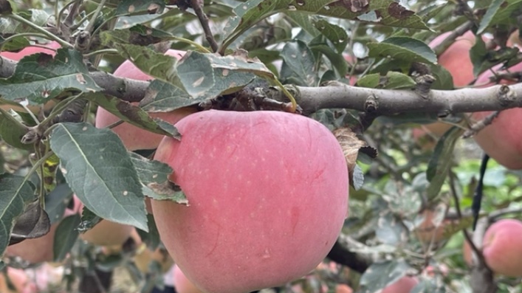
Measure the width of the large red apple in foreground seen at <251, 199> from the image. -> 0.091 m
